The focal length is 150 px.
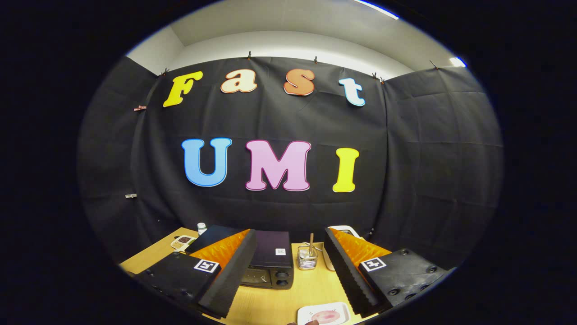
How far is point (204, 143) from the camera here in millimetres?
707

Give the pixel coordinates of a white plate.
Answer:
(305,312)

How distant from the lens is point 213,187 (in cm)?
72.5

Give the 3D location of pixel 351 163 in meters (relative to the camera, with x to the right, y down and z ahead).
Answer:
(0.352, -0.007, 0.817)

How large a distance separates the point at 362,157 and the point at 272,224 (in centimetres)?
70.8

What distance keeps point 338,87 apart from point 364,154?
53.0 centimetres

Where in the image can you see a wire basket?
(307,258)

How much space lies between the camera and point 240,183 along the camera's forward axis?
74.5 cm

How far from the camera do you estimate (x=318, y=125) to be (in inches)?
30.90

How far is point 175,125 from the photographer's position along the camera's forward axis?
66.2cm

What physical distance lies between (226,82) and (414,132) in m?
1.259

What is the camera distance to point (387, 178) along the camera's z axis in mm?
847

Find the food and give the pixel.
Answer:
(326,317)

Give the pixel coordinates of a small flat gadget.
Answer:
(182,242)

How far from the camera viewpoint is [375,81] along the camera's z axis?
833 millimetres

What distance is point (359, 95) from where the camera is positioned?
0.812 meters

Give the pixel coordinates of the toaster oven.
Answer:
[269, 262]

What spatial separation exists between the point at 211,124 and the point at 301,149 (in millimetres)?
546

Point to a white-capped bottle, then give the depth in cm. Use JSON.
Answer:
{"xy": [201, 228], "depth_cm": 59.1}

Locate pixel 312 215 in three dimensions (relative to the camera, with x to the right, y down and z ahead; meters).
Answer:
(0.114, 0.342, 0.801)
